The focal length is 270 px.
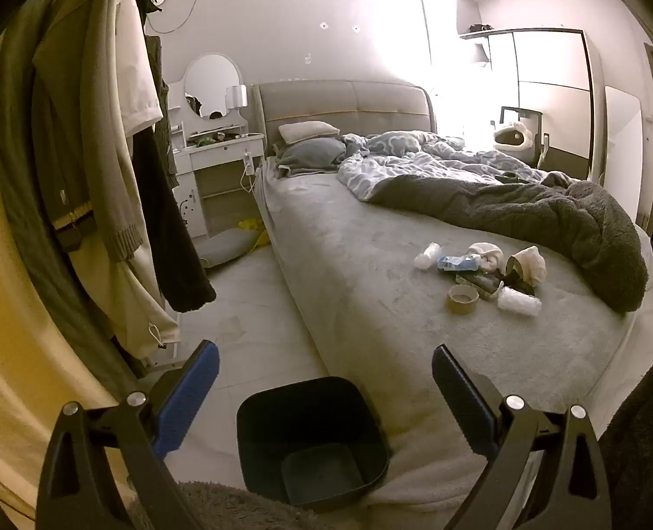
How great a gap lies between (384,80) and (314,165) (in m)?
1.361

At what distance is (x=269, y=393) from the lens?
0.429 metres

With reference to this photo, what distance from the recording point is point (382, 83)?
180.0 centimetres

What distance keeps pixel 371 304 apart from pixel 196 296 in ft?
1.558

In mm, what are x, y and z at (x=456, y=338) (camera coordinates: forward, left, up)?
(301, -165, -92)

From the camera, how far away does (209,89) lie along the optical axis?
1.484 metres

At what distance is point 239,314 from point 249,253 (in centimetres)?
56.3

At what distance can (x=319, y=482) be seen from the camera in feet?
1.318

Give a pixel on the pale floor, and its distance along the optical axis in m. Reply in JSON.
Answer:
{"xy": [256, 329], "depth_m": 0.979}

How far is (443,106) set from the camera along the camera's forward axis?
2101 mm

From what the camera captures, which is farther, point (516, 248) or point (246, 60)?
point (246, 60)

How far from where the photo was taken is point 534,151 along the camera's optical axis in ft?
4.919

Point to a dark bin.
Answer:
(313, 437)

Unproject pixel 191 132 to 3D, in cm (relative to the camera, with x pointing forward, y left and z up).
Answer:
(156.5, 96.3, 95.2)

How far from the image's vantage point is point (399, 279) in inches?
17.09

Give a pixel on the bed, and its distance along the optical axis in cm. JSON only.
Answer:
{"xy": [348, 259], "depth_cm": 53.5}

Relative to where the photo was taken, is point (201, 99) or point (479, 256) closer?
point (479, 256)

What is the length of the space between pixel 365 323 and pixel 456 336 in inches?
6.00

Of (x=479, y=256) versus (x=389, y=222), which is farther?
(x=389, y=222)

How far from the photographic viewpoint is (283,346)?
891 mm
